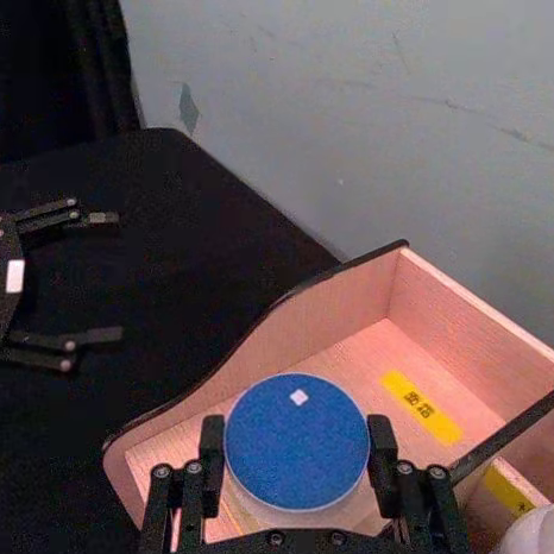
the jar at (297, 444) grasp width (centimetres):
4.6
